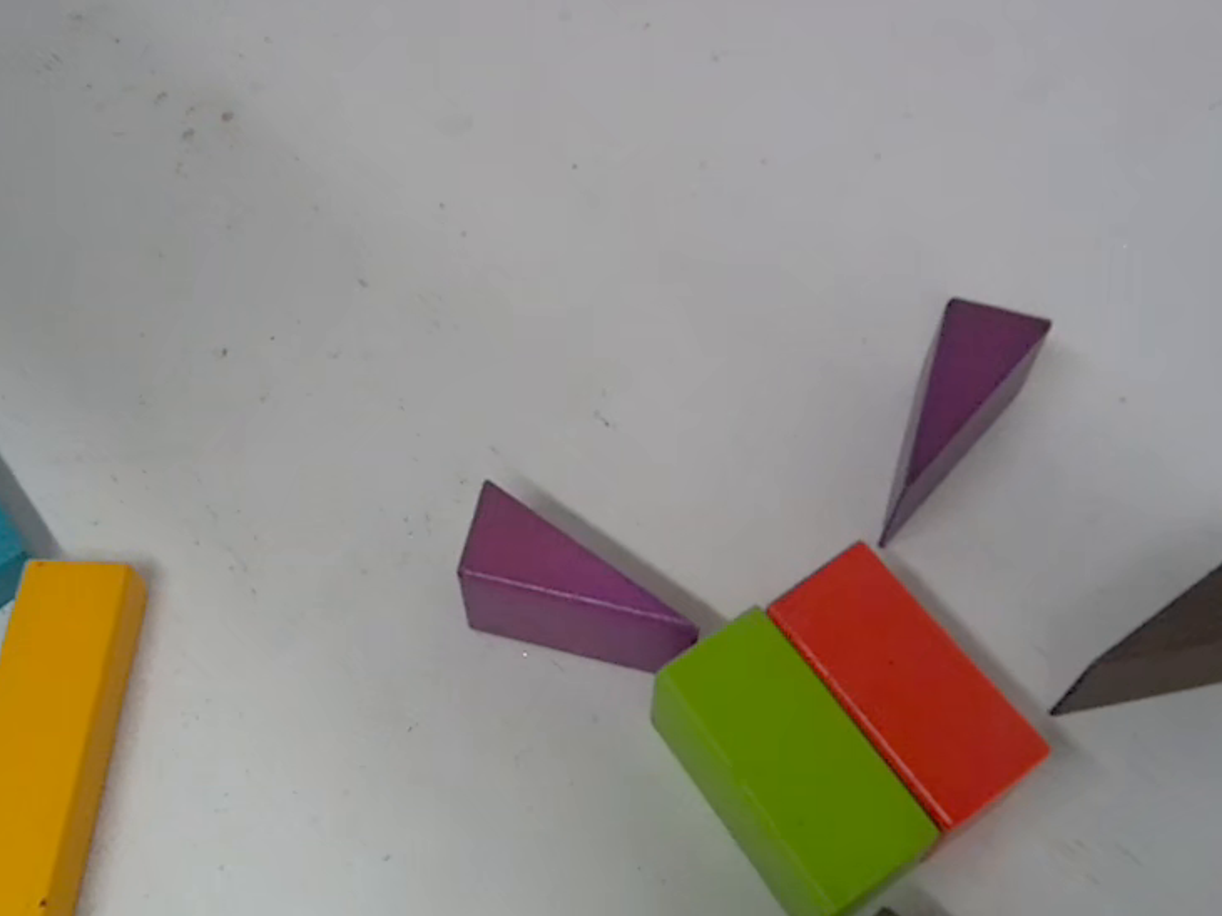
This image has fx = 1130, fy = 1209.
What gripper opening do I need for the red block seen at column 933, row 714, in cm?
2.9cm
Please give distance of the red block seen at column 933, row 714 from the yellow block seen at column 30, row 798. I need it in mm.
209mm
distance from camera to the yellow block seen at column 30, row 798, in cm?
26.9cm
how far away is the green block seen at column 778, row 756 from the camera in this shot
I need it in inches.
9.6in
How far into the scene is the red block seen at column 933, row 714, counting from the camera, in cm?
24.6cm
